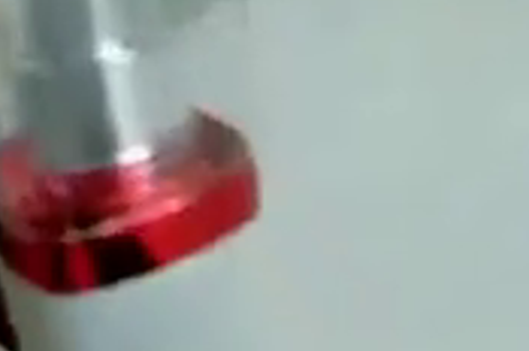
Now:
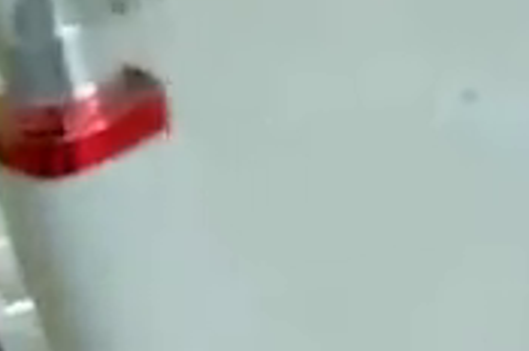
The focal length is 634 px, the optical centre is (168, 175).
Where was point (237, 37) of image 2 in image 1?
[285, 61]
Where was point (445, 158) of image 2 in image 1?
[512, 212]
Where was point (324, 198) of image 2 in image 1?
[377, 252]
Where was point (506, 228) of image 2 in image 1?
out of view
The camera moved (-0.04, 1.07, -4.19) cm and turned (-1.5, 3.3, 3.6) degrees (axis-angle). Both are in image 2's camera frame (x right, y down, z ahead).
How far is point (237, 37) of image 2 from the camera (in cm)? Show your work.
Same point in image 1: (285, 61)
Lens distortion: small
Without the rotation = (285, 61) rotated by (1.5, -3.3, -3.6) degrees = (240, 39)
Shift in x = 240 - 237 = 3 px, too small to triangulate
Depth: about 61.5 cm
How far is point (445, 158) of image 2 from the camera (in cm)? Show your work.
Same point in image 1: (512, 212)
Lens distortion: too large to triangulate
Depth: about 34.6 cm
